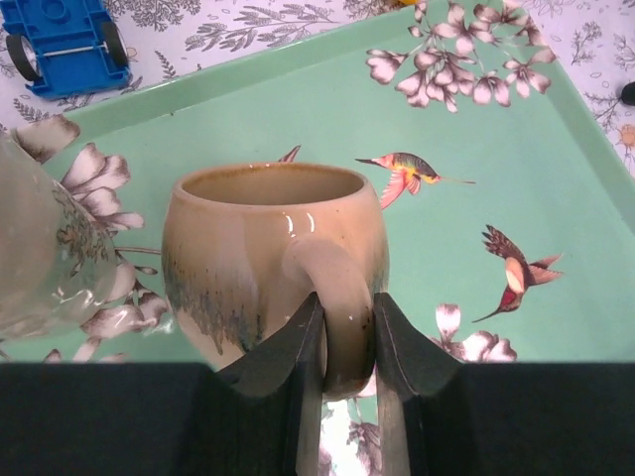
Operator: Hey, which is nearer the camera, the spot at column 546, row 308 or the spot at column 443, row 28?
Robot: The spot at column 546, row 308
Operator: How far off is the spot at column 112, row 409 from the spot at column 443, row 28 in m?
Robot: Approximately 0.356 m
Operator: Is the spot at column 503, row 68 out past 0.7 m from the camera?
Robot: No
